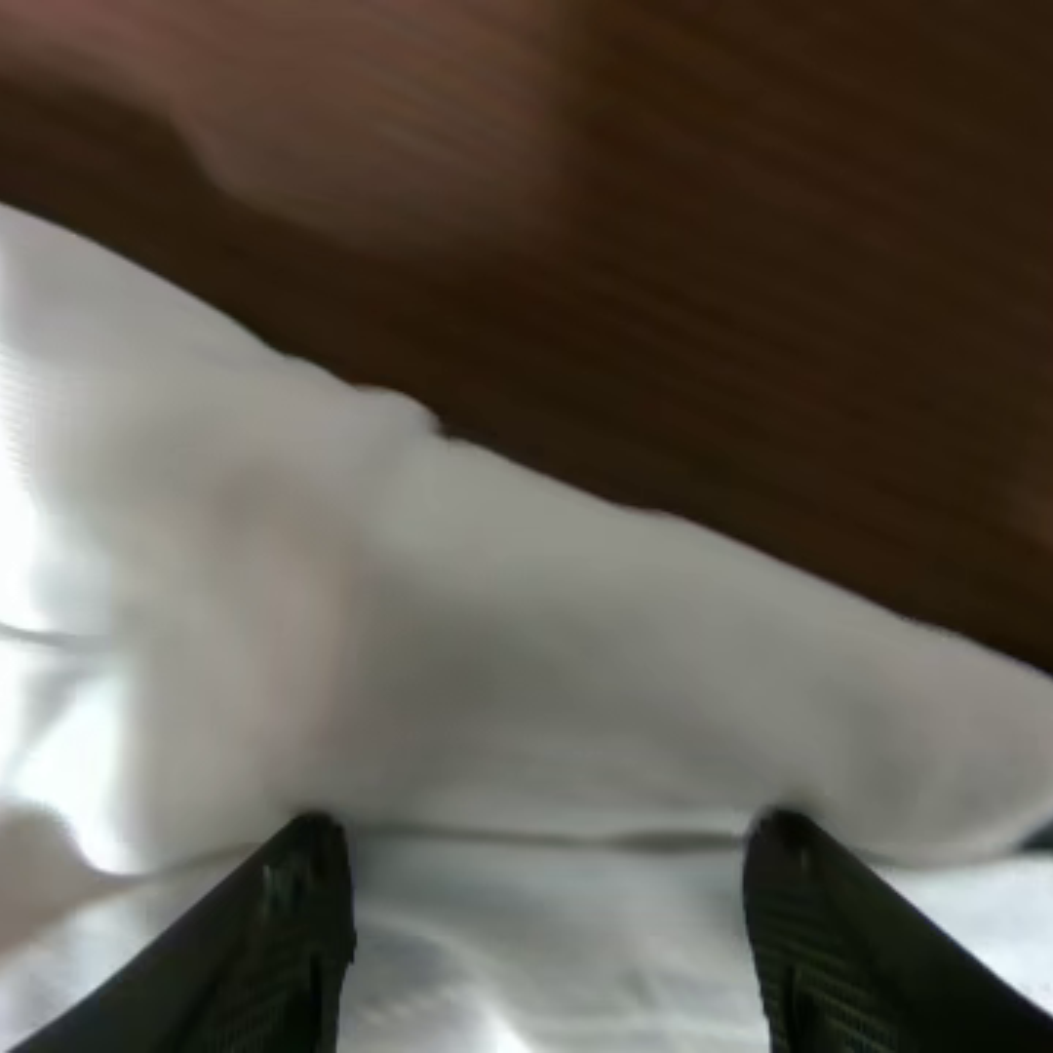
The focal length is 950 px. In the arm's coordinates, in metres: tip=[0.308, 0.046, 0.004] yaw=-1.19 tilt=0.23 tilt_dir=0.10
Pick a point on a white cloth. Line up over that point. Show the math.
White cloth: pixel (86, 595)
Where the gripper would land: (536, 811)
Gap right in the picture ≈ -0.044 m
Gap up in the picture ≈ 0.026 m
Picture right, in the arm's axes = (cos(yaw), sin(yaw)) = (cos(-1.19), sin(-1.19)) = (0.372, -0.928)
Picture up, in the arm's axes = (-sin(yaw), cos(yaw)) = (0.928, 0.372)
Move = gap right × picture right + gap up × picture up = -0.044 × (0.372, -0.928) + 0.026 × (0.928, 0.372) = (0.008, 0.051) m
Goal = tip + move = (0.308, 0.046) + (0.008, 0.051) = (0.316, 0.097) m
Length of the move = √(0.008² + 0.051²) = 0.052 m
Lined up before moving (within 0.02 m)? 0.052 ≥ 0.02, so no
